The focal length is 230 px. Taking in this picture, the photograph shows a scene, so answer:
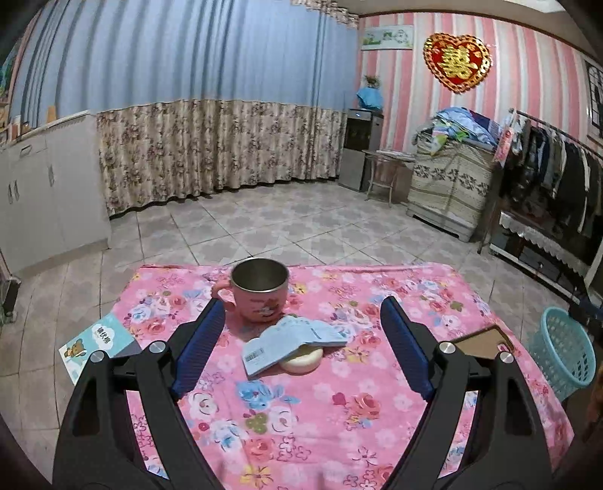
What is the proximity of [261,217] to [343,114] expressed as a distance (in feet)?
6.222

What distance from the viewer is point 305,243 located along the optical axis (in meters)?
1.500

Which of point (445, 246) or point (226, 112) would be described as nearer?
point (445, 246)

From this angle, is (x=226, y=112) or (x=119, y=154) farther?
(x=226, y=112)

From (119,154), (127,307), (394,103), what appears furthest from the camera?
(394,103)

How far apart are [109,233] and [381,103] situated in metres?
3.107

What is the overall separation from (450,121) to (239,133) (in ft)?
6.620

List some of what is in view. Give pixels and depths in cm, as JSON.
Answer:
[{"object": "barcode", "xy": [254, 356], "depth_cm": 24.6}, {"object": "pink floral cotton cloth", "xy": [301, 414], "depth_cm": 19.5}, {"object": "looped handle", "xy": [216, 291], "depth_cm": 29.0}]

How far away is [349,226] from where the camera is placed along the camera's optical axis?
179.9 centimetres

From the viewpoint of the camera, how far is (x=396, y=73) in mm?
2140

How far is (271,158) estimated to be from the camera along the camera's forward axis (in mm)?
2459

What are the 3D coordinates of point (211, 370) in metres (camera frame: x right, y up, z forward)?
(-0.106, -0.155, 0.231)

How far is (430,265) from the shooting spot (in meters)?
0.476

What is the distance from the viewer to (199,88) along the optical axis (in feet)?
5.283

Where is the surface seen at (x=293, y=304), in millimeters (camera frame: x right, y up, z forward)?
(-12, -99, 349)

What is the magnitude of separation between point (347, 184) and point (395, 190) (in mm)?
649

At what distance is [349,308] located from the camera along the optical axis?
347 mm

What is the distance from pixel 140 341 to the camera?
0.790 ft
